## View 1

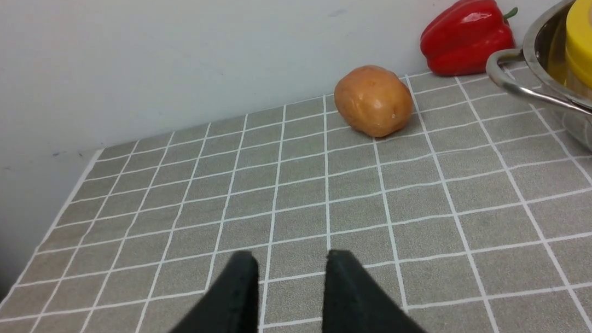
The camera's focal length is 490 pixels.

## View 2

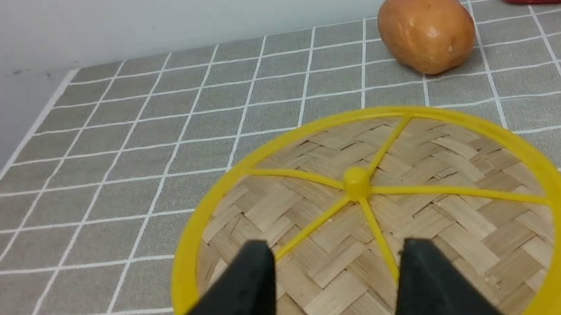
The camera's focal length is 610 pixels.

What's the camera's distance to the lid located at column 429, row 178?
32.2 cm
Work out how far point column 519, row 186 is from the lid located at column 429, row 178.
4.7 cm
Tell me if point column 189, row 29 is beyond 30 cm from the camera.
Yep
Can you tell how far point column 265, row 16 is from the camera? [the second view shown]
58.3 cm
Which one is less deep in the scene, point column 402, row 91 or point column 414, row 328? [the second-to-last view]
Point column 414, row 328
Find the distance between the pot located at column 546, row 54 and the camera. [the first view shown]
41.0 cm
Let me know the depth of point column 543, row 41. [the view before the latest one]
41.1 cm
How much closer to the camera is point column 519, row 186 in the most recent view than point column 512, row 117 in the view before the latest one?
12.5 cm
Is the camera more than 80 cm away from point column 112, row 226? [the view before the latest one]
Nope
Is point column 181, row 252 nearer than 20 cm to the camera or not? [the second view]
Nope
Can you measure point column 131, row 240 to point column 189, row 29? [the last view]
27.1 cm
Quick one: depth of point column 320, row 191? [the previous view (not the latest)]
42.9 cm
